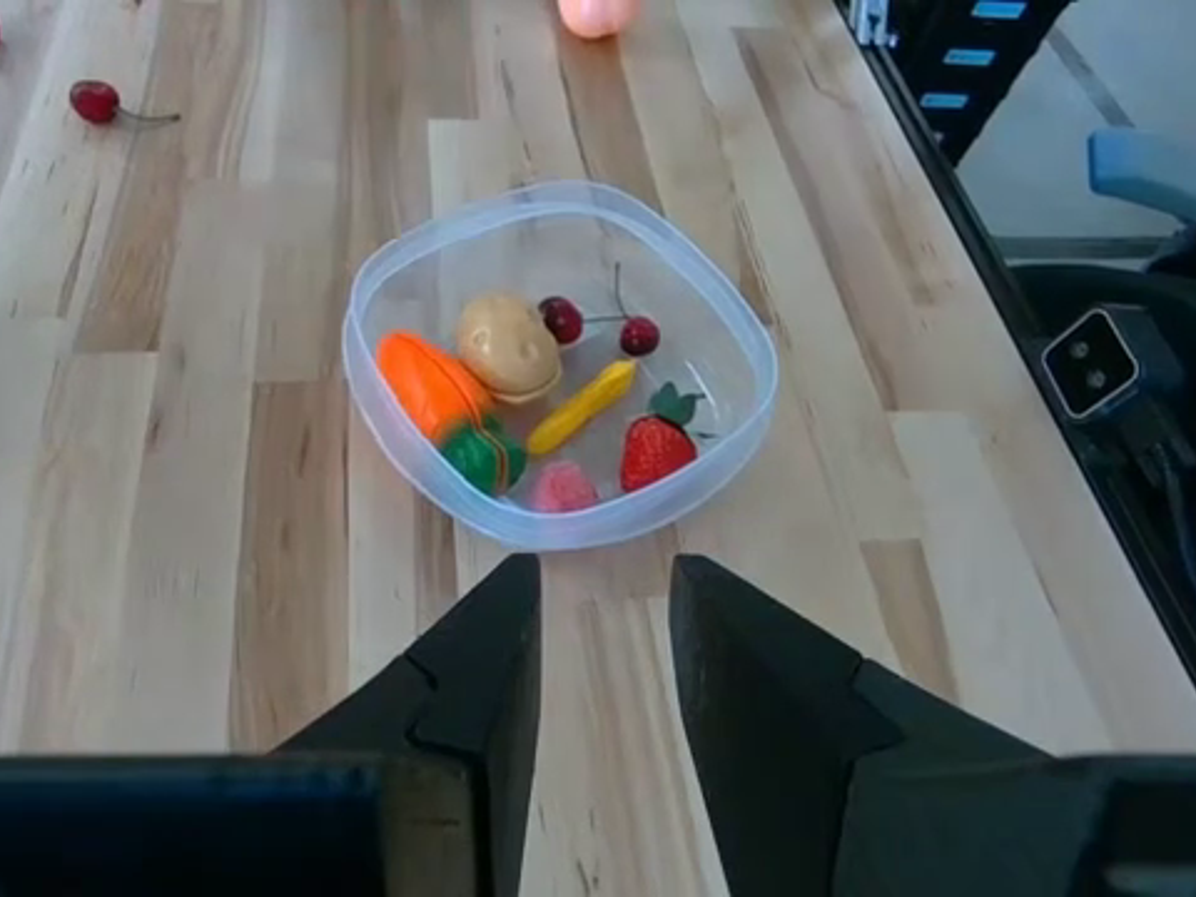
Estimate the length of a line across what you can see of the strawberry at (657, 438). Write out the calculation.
Actual size ~ 3.0 cm
Endpoints: (626, 436), (693, 442)
Size in pixels = sqrt((693 - 626)**2 + (442 - 436)**2) = 67 px
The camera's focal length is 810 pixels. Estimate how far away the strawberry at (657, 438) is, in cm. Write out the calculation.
Distance = focal length * actual size / size in pixels = 810 * 3.0 / 67 = 36.3 cm
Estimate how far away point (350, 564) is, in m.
0.335
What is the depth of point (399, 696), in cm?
6.7
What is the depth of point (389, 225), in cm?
44.2
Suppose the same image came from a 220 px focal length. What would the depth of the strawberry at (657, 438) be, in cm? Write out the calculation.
Distance = focal length * actual size / size in pixels = 220 * 3.0 / 67 = 9.9 cm
